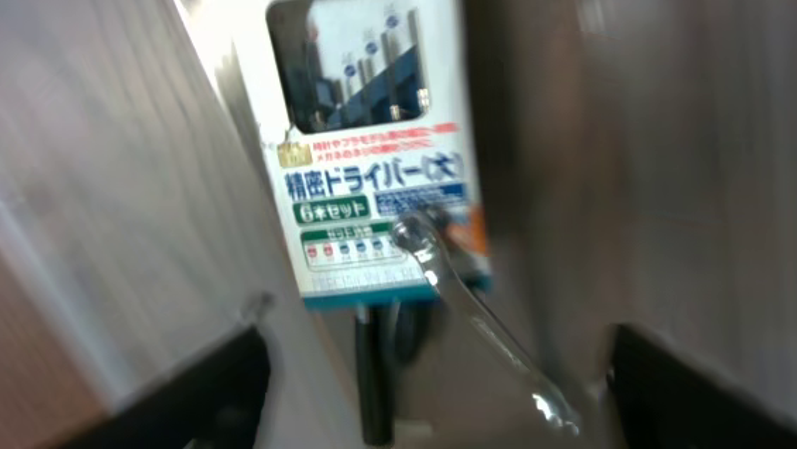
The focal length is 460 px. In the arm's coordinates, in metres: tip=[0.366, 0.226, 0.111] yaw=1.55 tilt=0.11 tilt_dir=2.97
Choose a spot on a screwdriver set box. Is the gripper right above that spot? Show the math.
Screwdriver set box: pixel (344, 13)
Where the gripper would land: (433, 225)
Offset right in the picture ≈ -0.028 m
Offset up in the picture ≈ 0.071 m
Picture right, in the arm's axes = (cos(yaw), sin(yaw)) = (cos(1.55), sin(1.55)) = (0.021, 1.000)
Picture up, in the arm's axes = (-sin(yaw), cos(yaw)) = (-1.000, 0.021)
Move = offset right × picture right + offset up × picture up = -0.028 × (0.021, 1.000) + 0.071 × (-1.000, 0.021) = (-0.072, -0.027) m
New position = tip + move = (0.366, 0.226) + (-0.072, -0.027) = (0.294, 0.199) m
Length of the move = √((-0.072)² + (-0.027)²) = 0.077 m
Lined up (within 0.02 m)? 0.077 ≥ 0.02, so no
